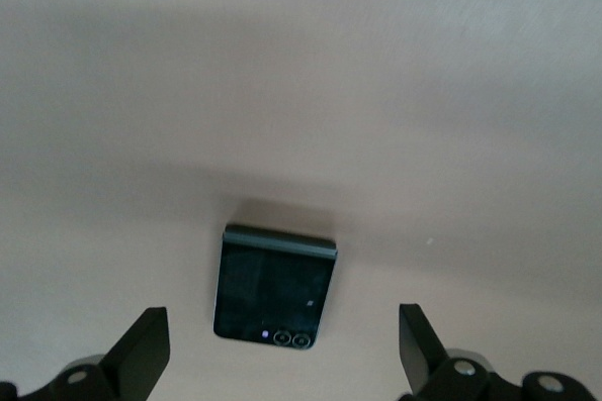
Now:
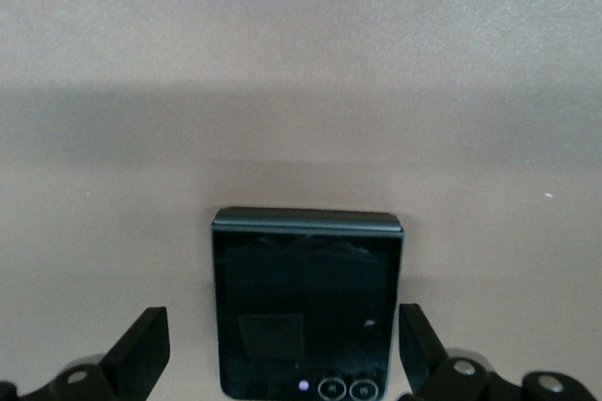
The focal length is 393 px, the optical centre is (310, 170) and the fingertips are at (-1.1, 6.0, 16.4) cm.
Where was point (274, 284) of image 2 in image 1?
[256, 275]
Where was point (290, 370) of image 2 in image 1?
[258, 324]
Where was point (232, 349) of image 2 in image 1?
[223, 308]
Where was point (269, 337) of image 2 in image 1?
[248, 304]
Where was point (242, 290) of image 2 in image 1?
[235, 276]
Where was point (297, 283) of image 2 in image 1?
[270, 275]
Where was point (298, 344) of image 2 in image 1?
[265, 310]
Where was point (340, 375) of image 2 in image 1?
[288, 330]
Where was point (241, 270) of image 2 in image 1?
[236, 265]
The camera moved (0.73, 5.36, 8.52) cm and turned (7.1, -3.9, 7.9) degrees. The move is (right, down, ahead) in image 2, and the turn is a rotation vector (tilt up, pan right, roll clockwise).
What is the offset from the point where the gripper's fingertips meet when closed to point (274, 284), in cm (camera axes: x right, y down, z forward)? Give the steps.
Match in image 1: (256, 275)
Lens distortion: small
With the camera's turn undone = (256, 275) rotated by (-7.1, 3.9, -7.9) degrees = (300, 333)
Disparity in y = 333 - 284 = 49 px
Pixels from centre = 333 - 170 = 163 px
Depth = (focal length * move down - pixels from centre * move ahead) / disparity = (393 * 5.36 - 163 * 8.52) / 49 = (2106.48 - 1388.76) / 49 = 717.72 / 49 = 14.6 cm
Right of the camera = (x - centre x) * depth / focal length = (274 - 310) * 14.6 / 393 = -1.3 cm
Down from the camera = (y - centre y) * depth / focal length = (284 - 170) * 14.6 / 393 = 4.2 cm
From the fingertips = (right, down, depth) - fingertips = (-1.3, 4.2, 14.6) - (-1.1, 6.0, 16.4) = (-0.2, -1.8, -1.8) cm
Is that point where the fingertips would close? no
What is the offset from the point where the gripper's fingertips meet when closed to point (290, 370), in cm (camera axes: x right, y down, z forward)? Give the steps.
Match in image 1: (258, 324)
Lens distortion: small
With the camera's turn undone = (258, 324) rotated by (-7.1, 3.9, -7.9) degrees = (309, 387)
Disparity in x = 309 - 290 = 19 px
Pixels from centre = 309 - 310 = -1 px
Depth = (focal length * move right - pixels from centre * move ahead) / disparity = (393 * 0.73 - (-1) * 8.52) / 19 = (286.89 - (-8.52)) / 19 = 295.41 / 19 = 15.5 cm
Right of the camera = (x - centre x) * depth / focal length = (290 - 310) * 15.5 / 393 = -0.8 cm
Down from the camera = (y - centre y) * depth / focal length = (370 - 170) * 15.5 / 393 = 7.9 cm
From the fingertips = (right, down, depth) - fingertips = (-0.8, 7.9, 15.5) - (-1.1, 6.0, 16.4) = (0.3, 1.9, -0.9) cm
Is that point where the fingertips would close? no
